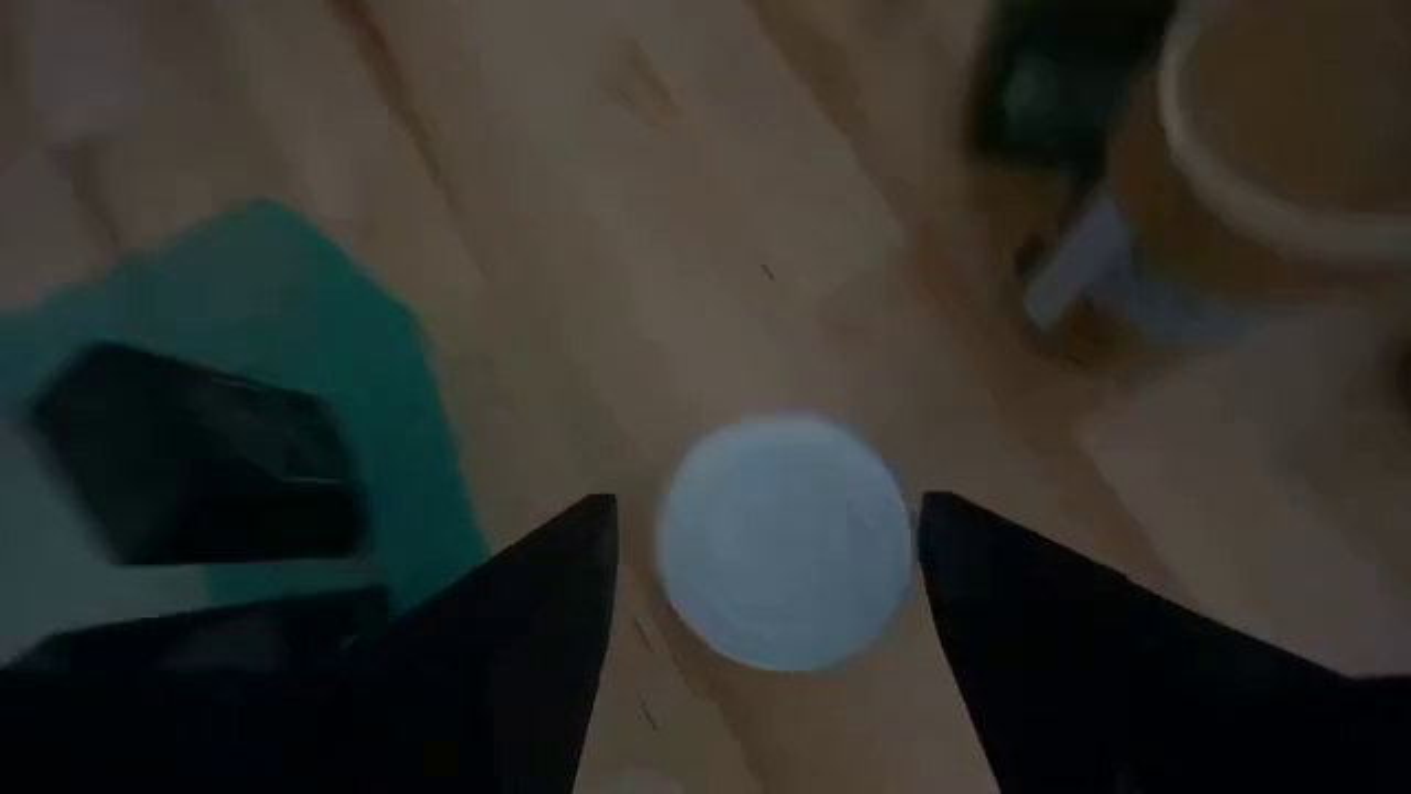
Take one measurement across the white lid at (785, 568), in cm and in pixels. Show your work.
Real size ≈ 4.4 cm
Opposite edges: (785, 415), (785, 671)
Apparent size = 671 - 415 = 256 px
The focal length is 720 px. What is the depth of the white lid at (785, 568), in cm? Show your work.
Depth = focal length * real size / apparent size = 720 * 4.4 / 256 = 12.4 cm
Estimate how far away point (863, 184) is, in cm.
24.6
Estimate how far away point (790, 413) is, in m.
0.238
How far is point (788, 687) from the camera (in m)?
0.225
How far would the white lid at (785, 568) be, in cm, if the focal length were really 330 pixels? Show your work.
Depth = focal length * real size / apparent size = 330 * 4.4 / 256 = 5.7 cm
